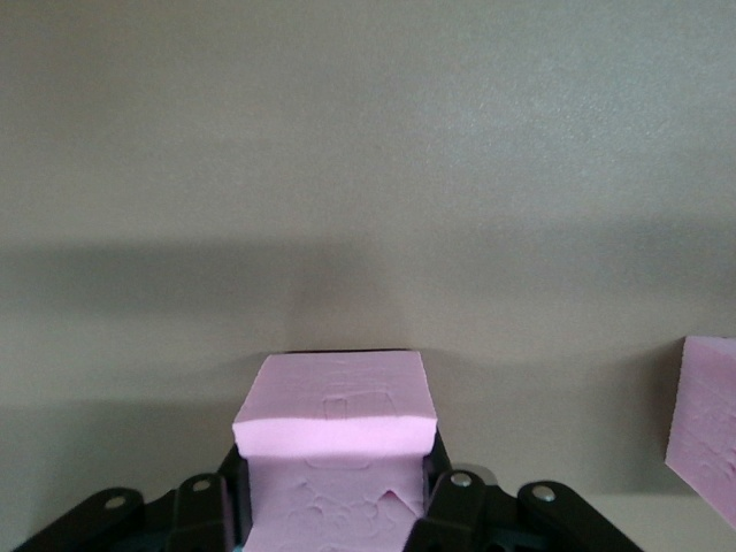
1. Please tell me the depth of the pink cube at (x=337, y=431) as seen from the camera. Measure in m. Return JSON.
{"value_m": 0.134}
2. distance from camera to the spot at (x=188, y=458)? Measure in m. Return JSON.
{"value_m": 0.200}
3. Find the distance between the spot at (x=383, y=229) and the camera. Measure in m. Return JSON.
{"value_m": 0.181}
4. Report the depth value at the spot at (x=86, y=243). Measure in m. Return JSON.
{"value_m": 0.183}
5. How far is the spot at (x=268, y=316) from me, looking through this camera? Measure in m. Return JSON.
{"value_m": 0.188}
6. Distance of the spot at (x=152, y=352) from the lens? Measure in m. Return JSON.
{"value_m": 0.191}
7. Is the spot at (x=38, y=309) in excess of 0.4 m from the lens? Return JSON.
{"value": false}
